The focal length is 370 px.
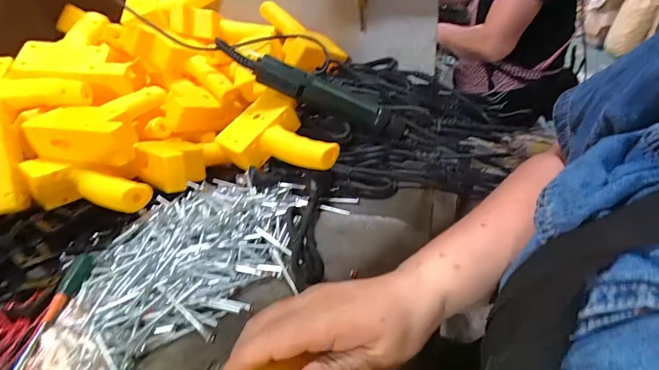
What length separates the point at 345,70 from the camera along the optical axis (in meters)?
0.601

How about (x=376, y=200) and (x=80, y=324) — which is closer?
(x=80, y=324)

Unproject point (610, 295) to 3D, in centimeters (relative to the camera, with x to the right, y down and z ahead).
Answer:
(11.1, 4.3, 14.4)

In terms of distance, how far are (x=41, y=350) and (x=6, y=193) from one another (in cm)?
20.4

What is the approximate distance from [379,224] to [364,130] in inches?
6.42

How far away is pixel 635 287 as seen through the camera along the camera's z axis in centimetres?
13.9

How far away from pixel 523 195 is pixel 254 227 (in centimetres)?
25.5

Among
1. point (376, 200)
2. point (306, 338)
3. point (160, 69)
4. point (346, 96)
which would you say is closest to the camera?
point (306, 338)

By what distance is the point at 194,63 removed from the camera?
0.562 metres

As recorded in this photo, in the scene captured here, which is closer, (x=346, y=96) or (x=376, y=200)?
(x=376, y=200)

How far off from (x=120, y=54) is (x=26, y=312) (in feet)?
1.320

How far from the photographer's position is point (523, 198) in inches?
11.83

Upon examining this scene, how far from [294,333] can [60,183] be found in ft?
1.169

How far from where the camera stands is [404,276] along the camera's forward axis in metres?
0.252

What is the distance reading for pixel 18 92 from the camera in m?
0.441

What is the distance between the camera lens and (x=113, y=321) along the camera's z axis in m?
0.298

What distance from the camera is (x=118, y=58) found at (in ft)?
1.872

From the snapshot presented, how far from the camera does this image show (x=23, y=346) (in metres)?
0.291

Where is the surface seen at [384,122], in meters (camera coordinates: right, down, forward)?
(0.076, -0.088, 0.511)

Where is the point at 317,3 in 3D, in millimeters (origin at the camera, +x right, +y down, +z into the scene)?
(-21, -324, 651)

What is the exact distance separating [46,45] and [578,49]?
1.206m

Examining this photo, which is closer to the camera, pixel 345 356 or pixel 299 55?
pixel 345 356

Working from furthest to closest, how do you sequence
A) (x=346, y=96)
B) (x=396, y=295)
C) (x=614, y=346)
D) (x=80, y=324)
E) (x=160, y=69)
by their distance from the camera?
1. (x=160, y=69)
2. (x=346, y=96)
3. (x=80, y=324)
4. (x=396, y=295)
5. (x=614, y=346)
